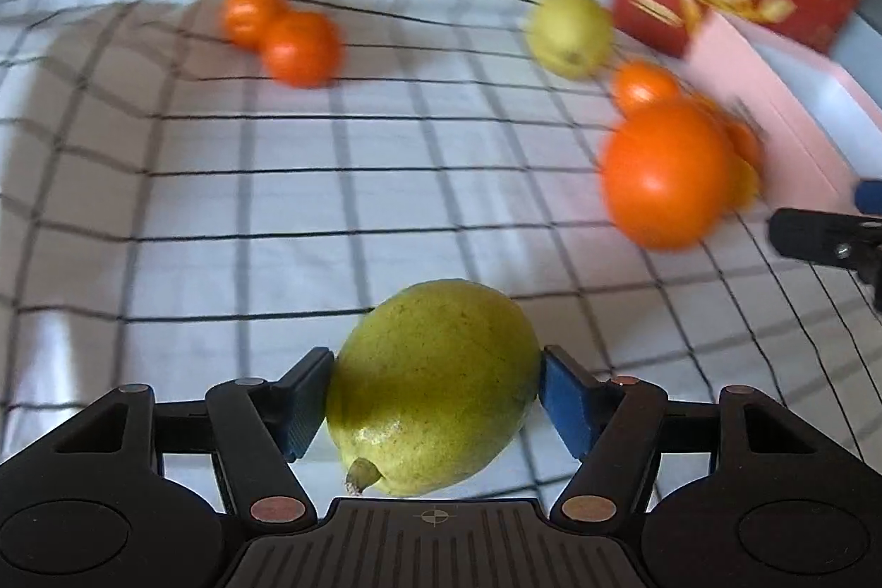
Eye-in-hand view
I need to know whether the yellow-green fruit @ [432, 385] is too wide for fingers that open to 100 mm. Is it?
=> No.
in this photo, which way does the big orange @ [668, 169] have to slide to end up at the white checked cloth @ [96, 198]: right or left?
=> Left.
Picture-wise, does getting the big orange @ [668, 169] to the yellow-green fruit @ [432, 385] require moving it down or up?
=> Down.
quick one: does the big orange @ [668, 169] move right or left to get to the yellow-green fruit @ [432, 385]?
=> Left.
Look at the big orange @ [668, 169]. Is the yellow-green fruit @ [432, 385] farther from the camera than that, or closer?
=> Closer.
